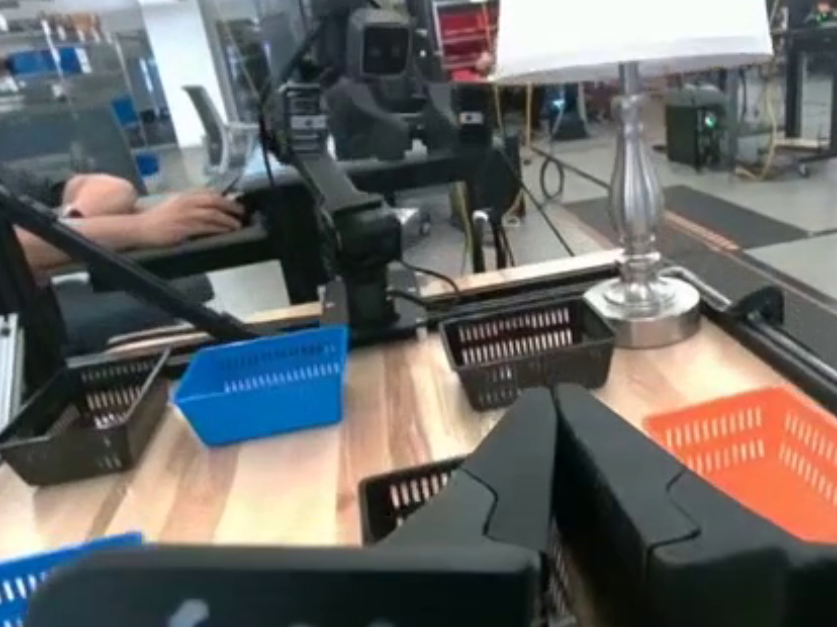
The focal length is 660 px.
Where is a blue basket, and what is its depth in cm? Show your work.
Pixel: (259, 391)
Edge pixels: (177, 403), (344, 372)
Size in pixels = sqrt((344 - 177)^2 + (403 - 372)^2) = 170 px
Real size ≈ 16.6 cm
Distance from the camera = focal length * real size / size in pixels = 660 * 16.6 / 170 = 64.4 cm
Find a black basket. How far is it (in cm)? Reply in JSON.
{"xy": [61, 443], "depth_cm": 63.2}
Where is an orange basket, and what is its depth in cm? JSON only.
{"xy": [761, 443], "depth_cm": 50.1}
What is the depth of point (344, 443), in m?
0.656
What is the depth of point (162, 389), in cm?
76.8
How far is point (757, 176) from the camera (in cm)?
468.1
